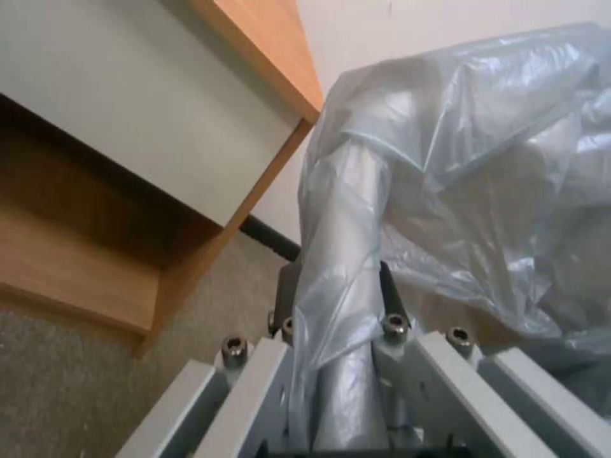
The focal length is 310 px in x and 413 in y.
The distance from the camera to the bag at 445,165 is 13.8 centimetres.
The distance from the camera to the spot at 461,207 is 15.6 centimetres.
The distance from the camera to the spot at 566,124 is 13.9 centimetres.
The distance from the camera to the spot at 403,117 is 13.4 centimetres.
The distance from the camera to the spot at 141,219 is 56.7 centimetres.
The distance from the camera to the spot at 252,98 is 29.6 centimetres.
